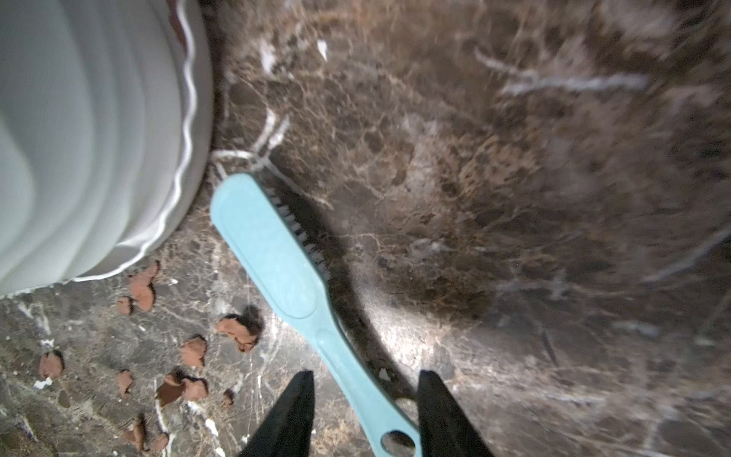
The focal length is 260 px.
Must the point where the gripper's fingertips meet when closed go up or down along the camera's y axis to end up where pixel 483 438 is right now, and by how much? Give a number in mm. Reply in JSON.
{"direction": "down", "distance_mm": 44}

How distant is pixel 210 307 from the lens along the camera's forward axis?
16.7 centimetres

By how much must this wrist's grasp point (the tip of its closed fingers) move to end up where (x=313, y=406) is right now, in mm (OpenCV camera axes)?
(-20, 13, 6)

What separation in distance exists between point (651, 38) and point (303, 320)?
17.1cm

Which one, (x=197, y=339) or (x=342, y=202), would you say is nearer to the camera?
(x=342, y=202)

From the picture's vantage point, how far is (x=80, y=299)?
20.5cm

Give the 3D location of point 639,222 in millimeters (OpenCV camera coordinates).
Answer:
(108, -5, 99)

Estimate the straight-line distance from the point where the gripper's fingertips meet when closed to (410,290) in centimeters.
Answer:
4.7

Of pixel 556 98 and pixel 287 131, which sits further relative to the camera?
pixel 287 131

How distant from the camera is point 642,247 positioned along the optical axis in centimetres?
10.0

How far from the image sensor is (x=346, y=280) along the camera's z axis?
0.450 ft

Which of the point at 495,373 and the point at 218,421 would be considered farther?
the point at 218,421

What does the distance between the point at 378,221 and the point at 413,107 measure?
5.1 centimetres

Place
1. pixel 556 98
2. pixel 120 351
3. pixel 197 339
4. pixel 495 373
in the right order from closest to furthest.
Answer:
pixel 556 98 → pixel 495 373 → pixel 197 339 → pixel 120 351

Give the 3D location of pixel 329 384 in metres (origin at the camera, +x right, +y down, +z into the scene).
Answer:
(-0.019, 0.081, 0.149)

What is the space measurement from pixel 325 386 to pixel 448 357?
0.073 meters

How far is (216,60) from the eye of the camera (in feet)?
0.462

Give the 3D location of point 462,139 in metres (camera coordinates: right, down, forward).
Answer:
(0.044, -0.039, 0.112)

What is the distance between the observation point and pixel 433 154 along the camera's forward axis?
11.6 centimetres

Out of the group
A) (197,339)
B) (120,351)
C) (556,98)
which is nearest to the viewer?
(556,98)

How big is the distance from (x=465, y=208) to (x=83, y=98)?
16.6cm

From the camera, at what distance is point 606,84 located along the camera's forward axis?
96 mm

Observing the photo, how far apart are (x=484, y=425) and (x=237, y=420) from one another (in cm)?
15.6

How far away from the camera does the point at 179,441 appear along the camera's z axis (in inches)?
7.67

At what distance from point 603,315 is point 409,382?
9.1cm

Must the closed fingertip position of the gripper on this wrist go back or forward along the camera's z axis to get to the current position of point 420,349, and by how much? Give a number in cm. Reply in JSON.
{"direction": "forward", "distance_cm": 3.5}

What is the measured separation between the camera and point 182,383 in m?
0.181
